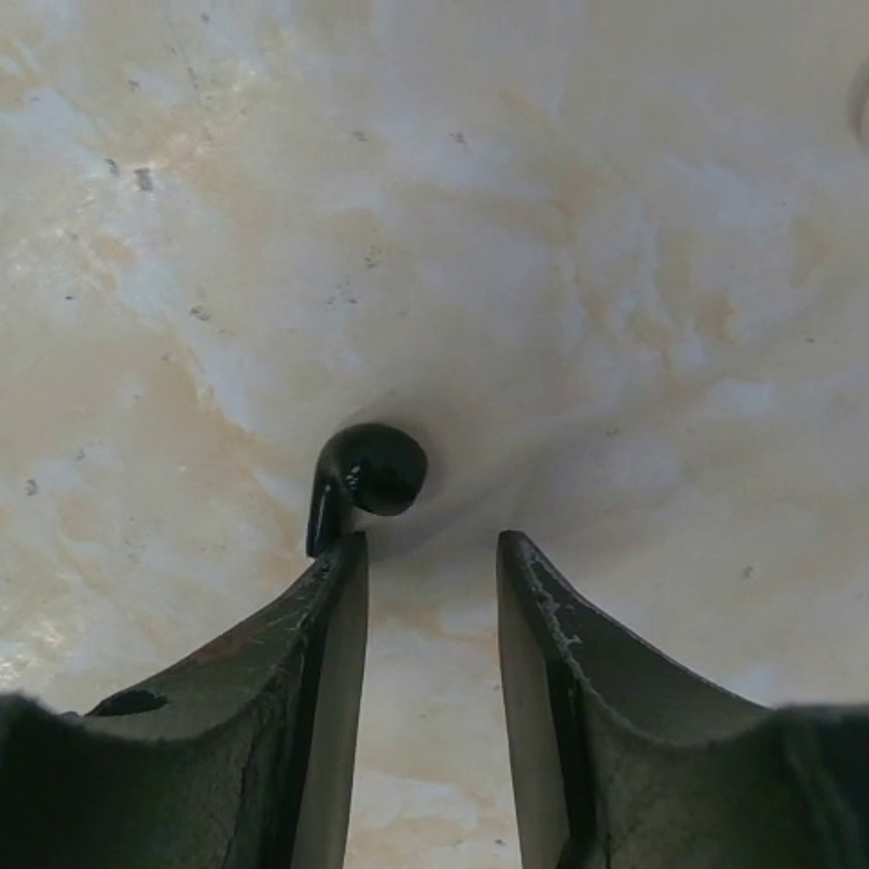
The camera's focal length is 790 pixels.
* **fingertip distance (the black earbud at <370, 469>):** 22 mm
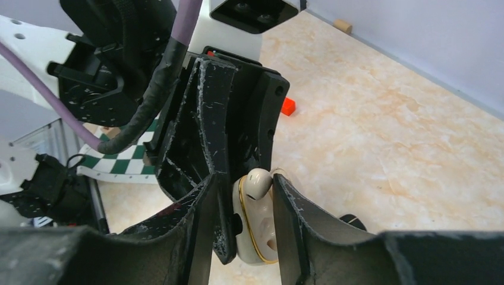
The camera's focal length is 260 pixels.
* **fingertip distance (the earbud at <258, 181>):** 8 mm
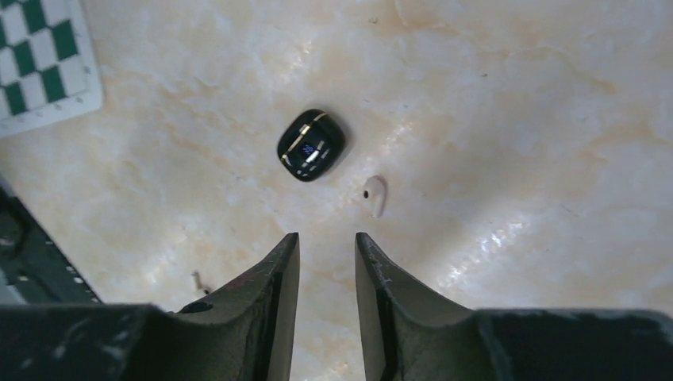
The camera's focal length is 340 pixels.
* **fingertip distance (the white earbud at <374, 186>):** 124 mm
